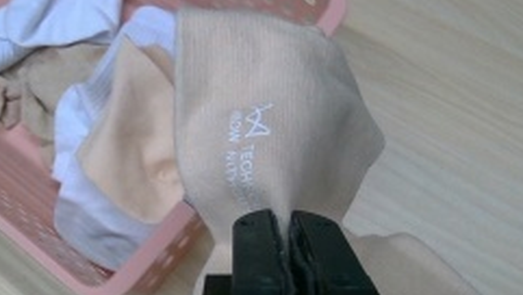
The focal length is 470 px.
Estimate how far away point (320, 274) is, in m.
0.080
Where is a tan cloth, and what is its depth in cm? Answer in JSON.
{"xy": [126, 148], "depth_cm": 28.8}
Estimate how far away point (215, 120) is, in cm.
12.6
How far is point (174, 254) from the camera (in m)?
0.286
